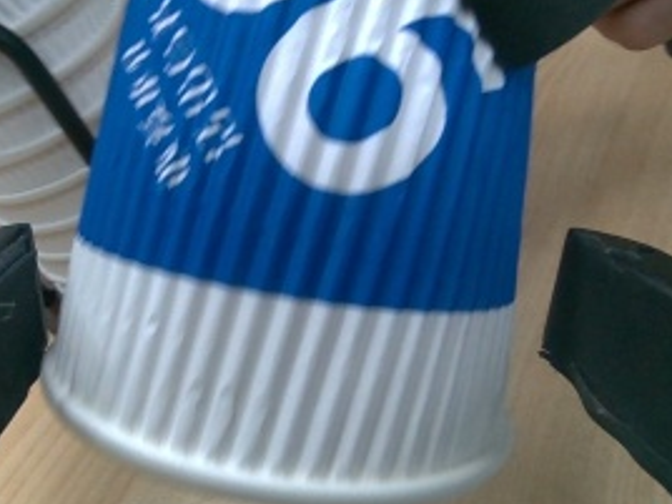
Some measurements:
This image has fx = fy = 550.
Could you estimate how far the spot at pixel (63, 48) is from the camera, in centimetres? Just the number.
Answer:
14.1
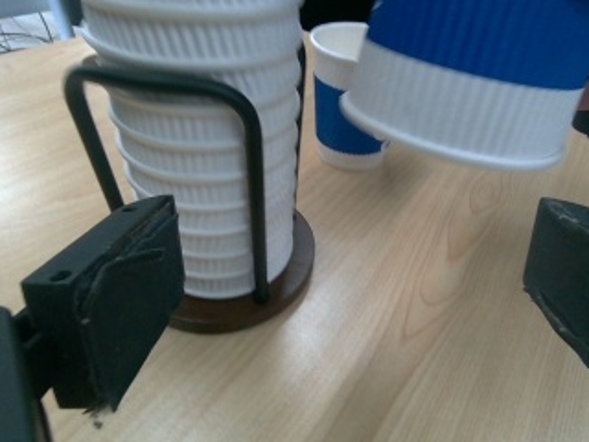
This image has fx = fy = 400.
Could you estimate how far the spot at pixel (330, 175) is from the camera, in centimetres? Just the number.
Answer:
31.5
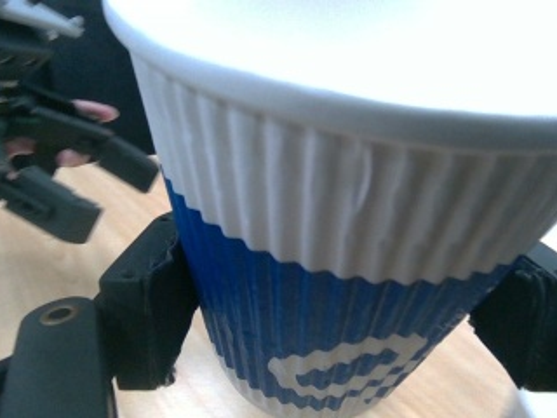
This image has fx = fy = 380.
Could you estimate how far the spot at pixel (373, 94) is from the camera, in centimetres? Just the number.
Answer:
3.3
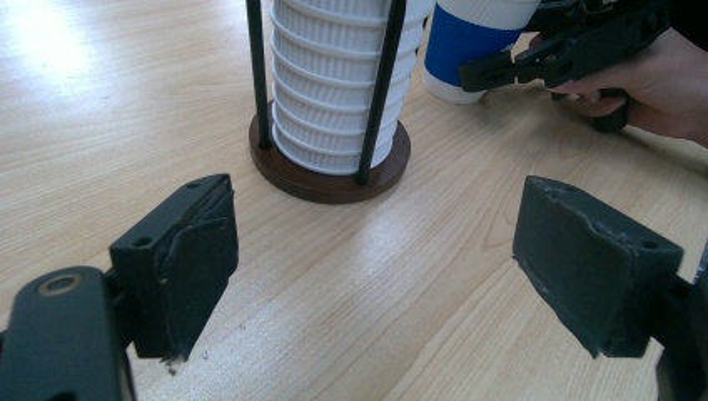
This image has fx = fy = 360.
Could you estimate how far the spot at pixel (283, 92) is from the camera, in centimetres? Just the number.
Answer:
19.3
